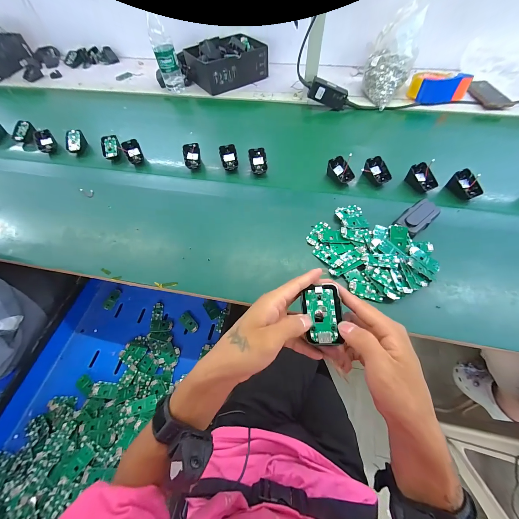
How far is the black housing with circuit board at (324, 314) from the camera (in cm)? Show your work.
Endpoints: (320, 284), (324, 346)
Physical size ≈ 7.0 cm
Size in the image = √((324 − 320)² + (346 − 284)²) = 62 px
Focal length ≈ 230 px
Depth = focal length × physical size ÷ size in the image = 230 × 7.0 ÷ 62 = 26.0 cm
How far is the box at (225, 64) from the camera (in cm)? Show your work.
Endpoints: (187, 72), (268, 54)
Physical size ≈ 29.5 cm
Size in the image = √((268 − 187)² + (72 − 54)²) = 83 px
Depth = focal length × physical size ÷ size in the image = 230 × 29.5 ÷ 83 = 81.7 cm
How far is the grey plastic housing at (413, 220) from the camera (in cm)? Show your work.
Endpoints: (409, 234), (437, 206)
Physical size ≈ 8.3 cm
Size in the image = √((437 − 409)² + (234 − 206)²) = 40 px
Depth = focal length × physical size ÷ size in the image = 230 × 8.3 ÷ 40 = 47.7 cm
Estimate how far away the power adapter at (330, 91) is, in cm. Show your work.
Endpoints: (310, 86), (346, 103)
Physical size ≈ 12.2 cm
Size in the image = √((346 − 310)² + (103 − 86)²) = 40 px
Depth = focal length × physical size ÷ size in the image = 230 × 12.2 ÷ 40 = 70.2 cm
